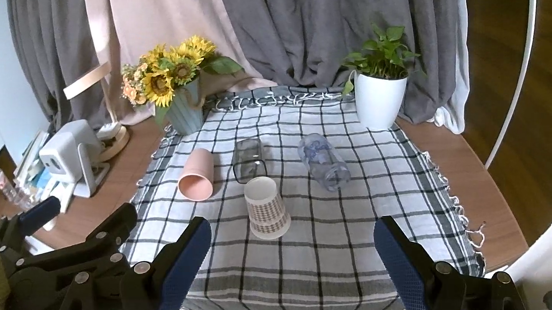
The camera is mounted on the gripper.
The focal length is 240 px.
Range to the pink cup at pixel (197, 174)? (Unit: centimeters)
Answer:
42.3 cm
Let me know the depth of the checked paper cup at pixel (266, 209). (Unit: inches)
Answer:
13.7 in
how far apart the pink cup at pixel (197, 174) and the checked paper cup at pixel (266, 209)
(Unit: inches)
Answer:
6.5 in
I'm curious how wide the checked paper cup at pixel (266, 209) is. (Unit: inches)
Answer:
2.3 in
